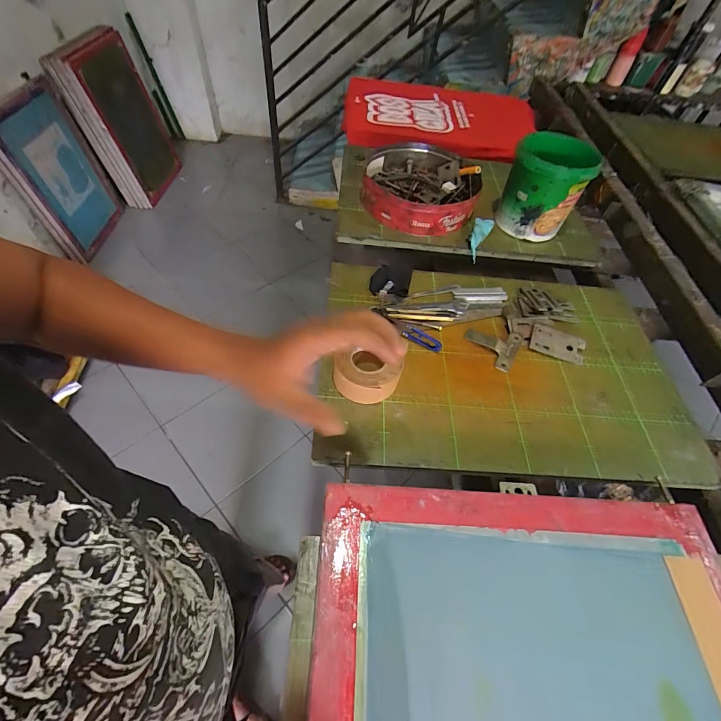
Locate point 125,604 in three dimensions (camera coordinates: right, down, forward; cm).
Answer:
(-14.4, 14.9, 22.2)

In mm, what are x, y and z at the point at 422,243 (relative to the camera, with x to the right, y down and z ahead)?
(131, -248, 769)

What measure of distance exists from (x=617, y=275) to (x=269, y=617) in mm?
1371

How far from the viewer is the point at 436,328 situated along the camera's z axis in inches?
24.84

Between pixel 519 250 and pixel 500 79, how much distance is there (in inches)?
57.18

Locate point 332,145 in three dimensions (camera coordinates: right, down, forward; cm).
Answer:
(-15.7, -120.6, 203.5)

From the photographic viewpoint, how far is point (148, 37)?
2.026 m

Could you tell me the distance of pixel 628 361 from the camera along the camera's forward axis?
626 mm

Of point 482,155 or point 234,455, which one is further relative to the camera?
point 234,455

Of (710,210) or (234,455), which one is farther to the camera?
(234,455)

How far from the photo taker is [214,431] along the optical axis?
146.5 centimetres

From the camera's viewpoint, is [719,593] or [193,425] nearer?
[719,593]

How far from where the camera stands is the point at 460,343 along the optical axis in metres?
0.619

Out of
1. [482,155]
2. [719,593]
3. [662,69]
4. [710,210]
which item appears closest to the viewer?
[719,593]

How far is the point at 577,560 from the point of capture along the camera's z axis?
1.356 feet

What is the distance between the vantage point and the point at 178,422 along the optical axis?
1.465 meters

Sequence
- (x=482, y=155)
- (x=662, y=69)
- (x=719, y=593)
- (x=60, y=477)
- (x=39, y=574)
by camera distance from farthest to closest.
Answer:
(x=662, y=69) > (x=482, y=155) > (x=719, y=593) > (x=60, y=477) > (x=39, y=574)

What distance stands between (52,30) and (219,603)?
238.7 cm

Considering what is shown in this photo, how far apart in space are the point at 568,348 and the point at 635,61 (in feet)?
6.664

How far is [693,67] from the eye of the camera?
1.717 m

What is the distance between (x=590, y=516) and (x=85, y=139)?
7.881 feet

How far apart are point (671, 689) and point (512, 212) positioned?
0.761 meters

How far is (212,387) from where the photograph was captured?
1.505m
